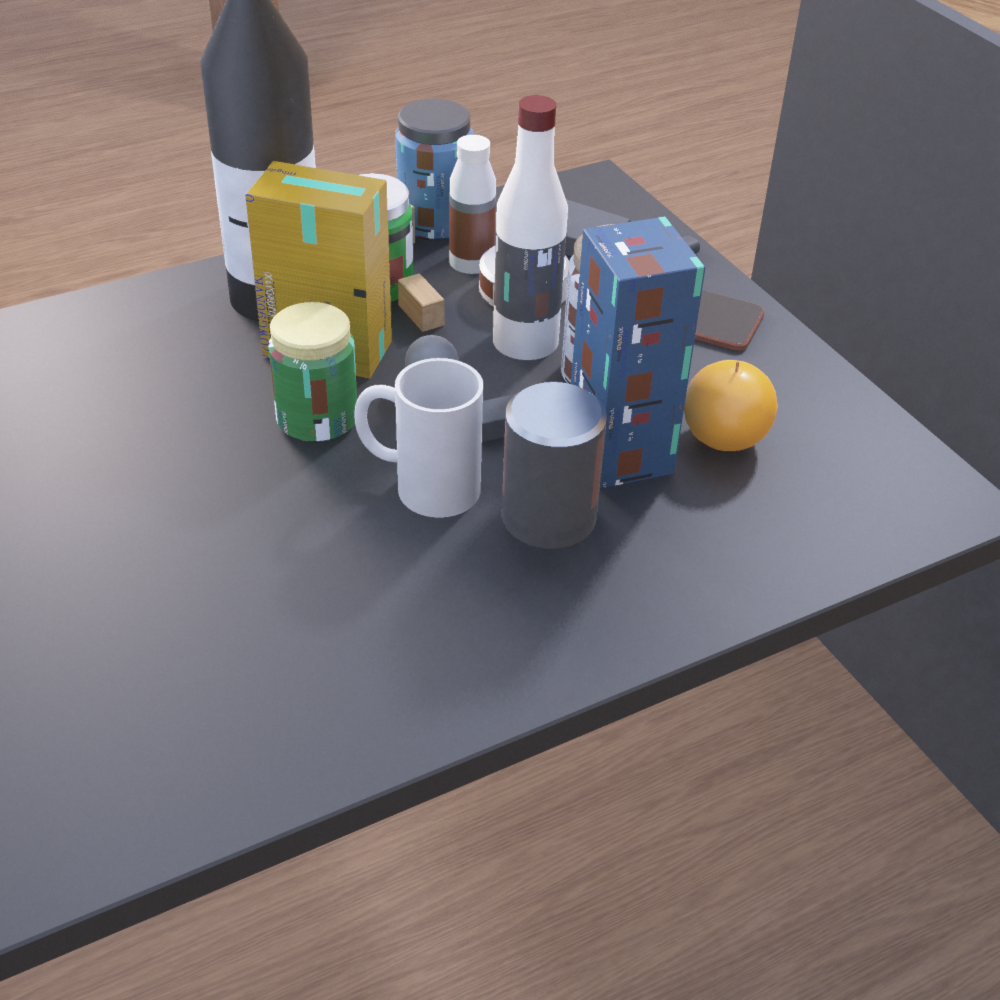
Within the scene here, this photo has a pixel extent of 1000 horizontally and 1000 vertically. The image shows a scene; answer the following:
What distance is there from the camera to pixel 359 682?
3.096 ft

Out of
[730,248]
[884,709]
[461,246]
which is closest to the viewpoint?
[461,246]

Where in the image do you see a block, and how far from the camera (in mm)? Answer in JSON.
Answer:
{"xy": [421, 302], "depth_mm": 1233}

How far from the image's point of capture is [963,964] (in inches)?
59.66

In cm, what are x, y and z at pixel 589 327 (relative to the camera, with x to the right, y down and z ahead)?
(6.8, -13.2, 104.2)

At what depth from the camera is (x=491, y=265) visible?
4.173ft

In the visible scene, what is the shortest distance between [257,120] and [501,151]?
1.794 metres

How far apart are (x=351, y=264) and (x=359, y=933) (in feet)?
2.582

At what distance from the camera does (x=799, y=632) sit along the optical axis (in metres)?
1.009

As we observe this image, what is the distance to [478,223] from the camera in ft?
4.223

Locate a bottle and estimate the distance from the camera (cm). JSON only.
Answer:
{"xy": [530, 240], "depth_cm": 114.0}

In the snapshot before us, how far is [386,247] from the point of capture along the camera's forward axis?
3.821 ft

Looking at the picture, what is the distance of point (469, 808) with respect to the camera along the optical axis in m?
1.649

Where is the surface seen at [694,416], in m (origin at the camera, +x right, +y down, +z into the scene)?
(0.158, -0.068, 1.108)

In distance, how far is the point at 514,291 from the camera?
1178 millimetres

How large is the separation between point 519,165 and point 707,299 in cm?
26.2

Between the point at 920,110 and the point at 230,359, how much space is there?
2.447 ft

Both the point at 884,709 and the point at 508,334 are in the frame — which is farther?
the point at 884,709

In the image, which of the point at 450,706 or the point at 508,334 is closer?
the point at 450,706
